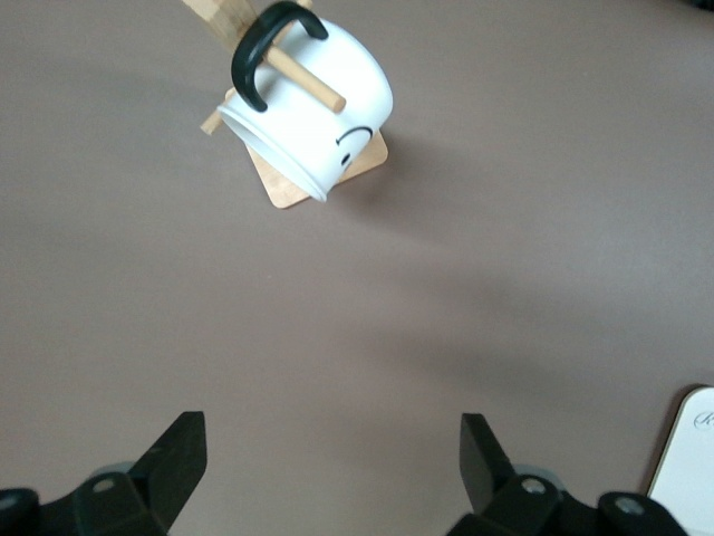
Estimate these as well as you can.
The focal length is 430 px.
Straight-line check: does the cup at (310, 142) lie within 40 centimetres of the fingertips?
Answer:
Yes
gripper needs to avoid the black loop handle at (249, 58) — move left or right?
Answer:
right
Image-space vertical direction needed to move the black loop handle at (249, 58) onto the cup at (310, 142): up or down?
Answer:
down
